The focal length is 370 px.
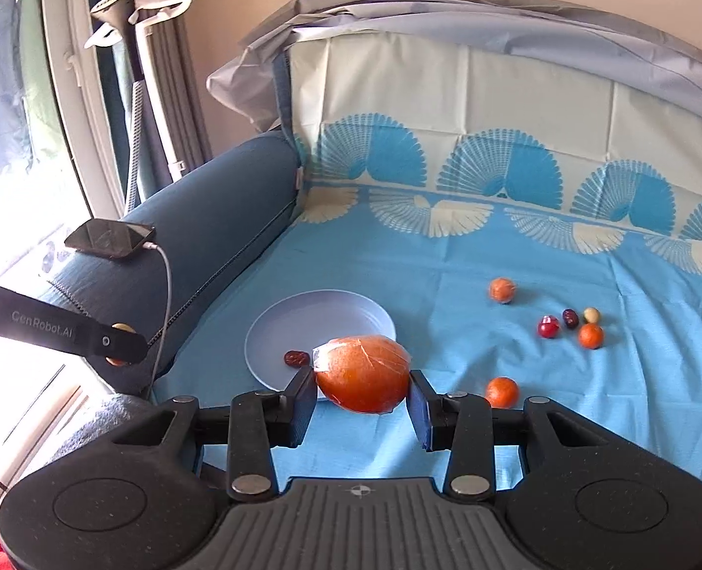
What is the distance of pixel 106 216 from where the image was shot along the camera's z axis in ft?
3.50

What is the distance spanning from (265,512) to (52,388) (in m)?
1.29

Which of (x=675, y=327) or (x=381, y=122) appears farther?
(x=381, y=122)

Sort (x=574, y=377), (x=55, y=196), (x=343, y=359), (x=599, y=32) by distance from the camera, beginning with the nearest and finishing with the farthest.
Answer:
(x=343, y=359) → (x=574, y=377) → (x=599, y=32) → (x=55, y=196)

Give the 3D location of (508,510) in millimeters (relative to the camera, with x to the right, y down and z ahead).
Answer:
(25, 36, 48)

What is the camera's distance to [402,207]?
765mm

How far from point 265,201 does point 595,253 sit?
639 mm

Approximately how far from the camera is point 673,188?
552 millimetres

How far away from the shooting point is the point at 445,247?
0.64 m

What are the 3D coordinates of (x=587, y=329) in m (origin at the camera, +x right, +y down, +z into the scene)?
(0.316, 0.059, 0.423)

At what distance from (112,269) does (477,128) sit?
2.257ft

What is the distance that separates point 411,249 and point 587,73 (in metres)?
0.52

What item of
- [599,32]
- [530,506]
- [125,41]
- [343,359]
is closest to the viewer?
[530,506]

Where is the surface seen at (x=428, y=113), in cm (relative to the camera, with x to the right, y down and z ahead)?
(15.6, -35.1, 69.2)

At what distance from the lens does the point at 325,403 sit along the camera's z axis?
41.0cm

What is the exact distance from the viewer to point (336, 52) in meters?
0.69

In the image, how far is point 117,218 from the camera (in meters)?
1.10

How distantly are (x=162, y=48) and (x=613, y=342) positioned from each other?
1.25 metres

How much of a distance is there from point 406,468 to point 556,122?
0.68 metres

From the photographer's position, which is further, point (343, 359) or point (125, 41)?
point (125, 41)

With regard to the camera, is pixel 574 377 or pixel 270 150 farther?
pixel 270 150

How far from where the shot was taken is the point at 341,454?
0.36m

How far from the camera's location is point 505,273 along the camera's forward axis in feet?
1.86
